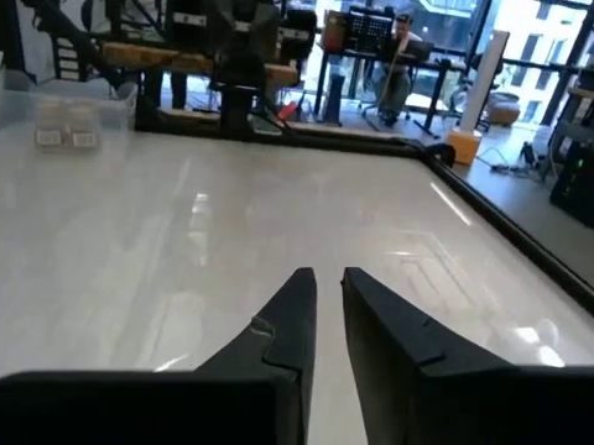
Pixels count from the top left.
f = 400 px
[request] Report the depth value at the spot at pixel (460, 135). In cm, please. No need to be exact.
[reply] 361 cm
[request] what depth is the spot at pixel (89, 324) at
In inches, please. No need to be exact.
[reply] 12 in
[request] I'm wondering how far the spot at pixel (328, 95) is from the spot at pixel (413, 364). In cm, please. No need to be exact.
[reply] 415 cm
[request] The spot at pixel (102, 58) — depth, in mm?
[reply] 643 mm
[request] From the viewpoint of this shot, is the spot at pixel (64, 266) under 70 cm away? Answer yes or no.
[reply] yes
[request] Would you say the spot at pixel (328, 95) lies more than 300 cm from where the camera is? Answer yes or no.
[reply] yes
